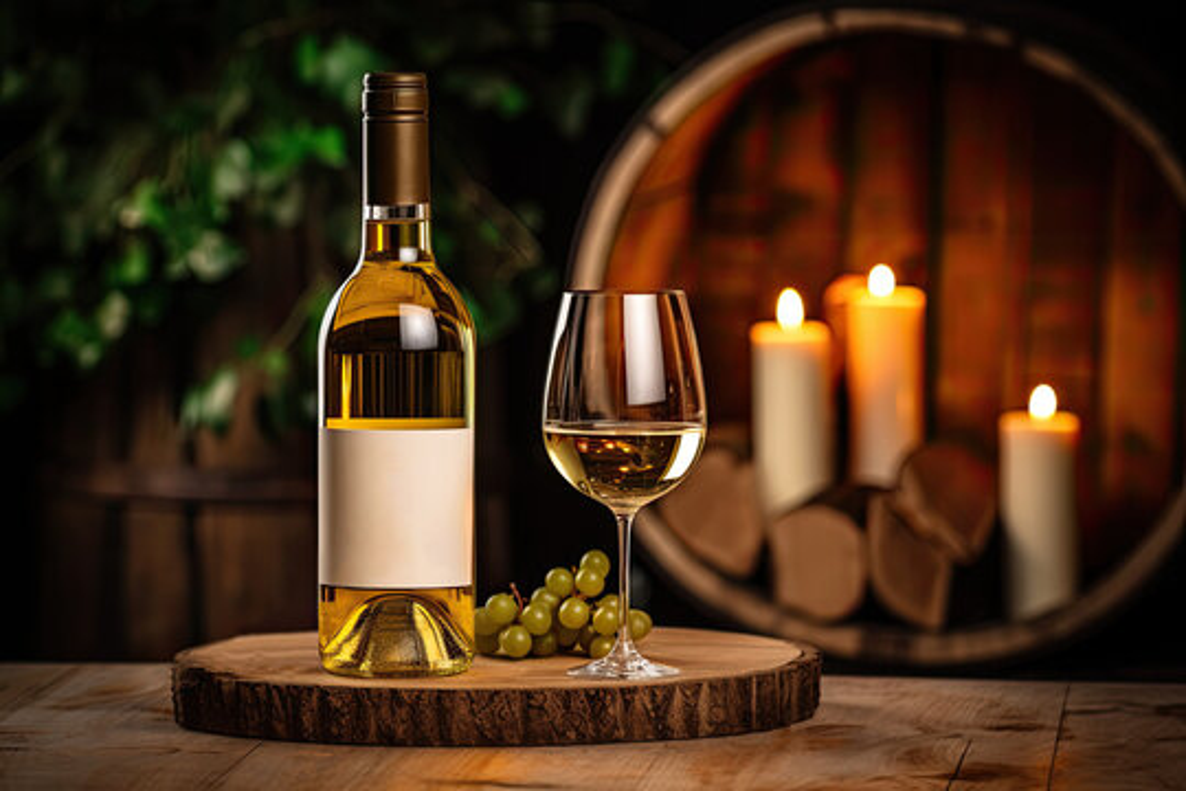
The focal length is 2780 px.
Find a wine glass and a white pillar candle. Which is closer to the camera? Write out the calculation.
Wine glass: at (622, 422), depth ≈ 138.7 cm
White pillar candle: at (1039, 506), depth ≈ 185.8 cm
Depths: 138.7 < 185.8
Closer: wine glass
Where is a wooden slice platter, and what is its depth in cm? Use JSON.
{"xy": [495, 695], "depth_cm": 135.6}
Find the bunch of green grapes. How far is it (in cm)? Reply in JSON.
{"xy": [556, 616], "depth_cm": 149.1}
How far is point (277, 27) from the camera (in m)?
2.094
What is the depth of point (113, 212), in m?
2.115
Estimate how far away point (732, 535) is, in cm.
193.1
